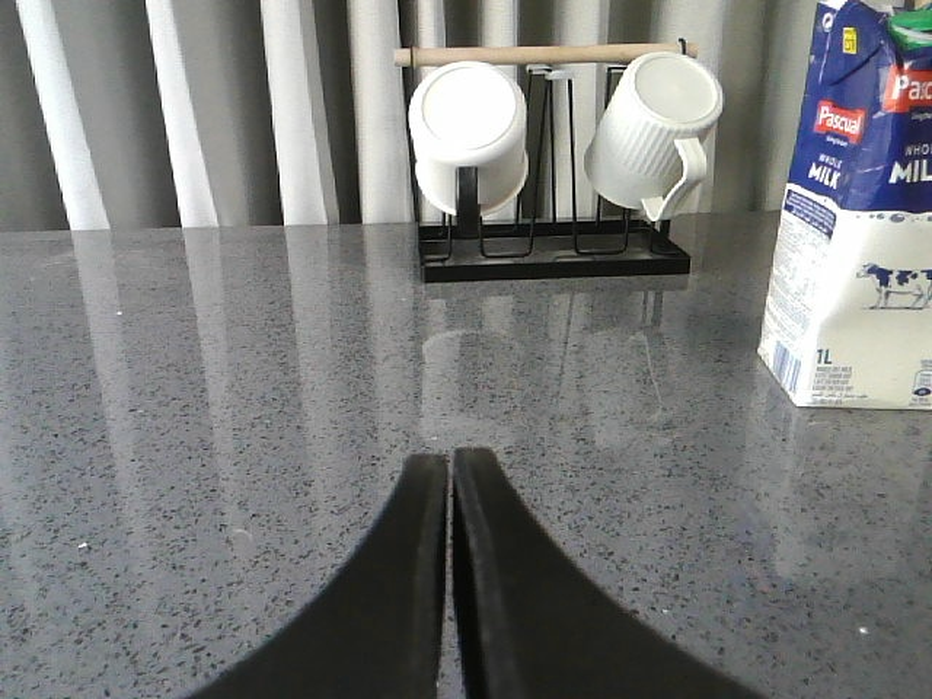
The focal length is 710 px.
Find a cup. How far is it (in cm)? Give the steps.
Location: (645, 156)
Edge pixels: (608, 108), (705, 157)
Span in pixels = sqrt((705 - 608)^2 + (157 - 108)^2) = 109 px
Real span: about 8.4 cm
Depth = focal length * real span / span in pixels = 710 * 8.4 / 109 = 54.7 cm
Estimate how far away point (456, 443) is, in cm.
35.7
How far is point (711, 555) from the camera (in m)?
0.281
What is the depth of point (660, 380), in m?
0.416
